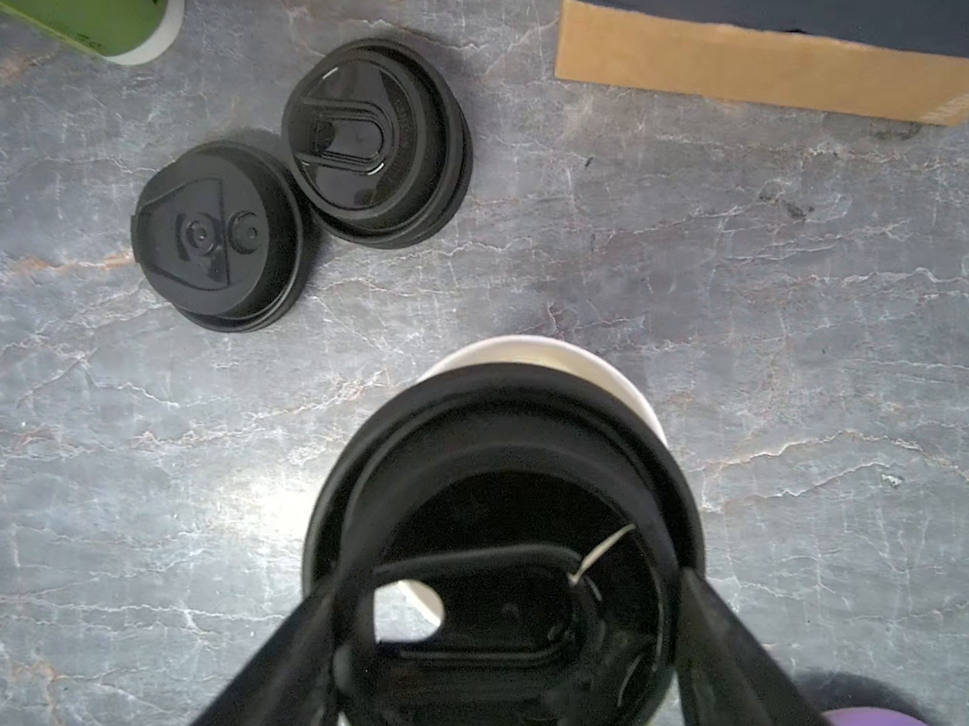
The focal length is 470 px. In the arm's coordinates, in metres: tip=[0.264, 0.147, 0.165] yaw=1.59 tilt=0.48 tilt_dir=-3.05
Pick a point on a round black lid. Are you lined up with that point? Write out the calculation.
Round black lid: pixel (505, 510)
Spot straight below the gripper: (503, 602)
Gap right in the image ≈ 0.000 m
Gap up in the image ≈ 0.018 m
Image right, in the arm's axes = (cos(yaw), sin(yaw)) = (cos(1.59), sin(1.59)) = (-0.019, 1.000)
Image up, in the arm's axes = (-sin(yaw), cos(yaw)) = (-1.000, -0.019)
Move = gap right * image right + gap up * image up = 0.000 * (-0.019, 1.000) + 0.018 * (-1.000, -0.019) = (-0.018, 0.000) m
New position = tip + move = (0.264, 0.147) + (-0.018, 0.000) = (0.246, 0.147) m
Distance to move = sqrt((-0.018)^2 + 0.000^2) = 0.018 m
Lined up (within 0.02 m)? 0.018 < 0.02, so yes
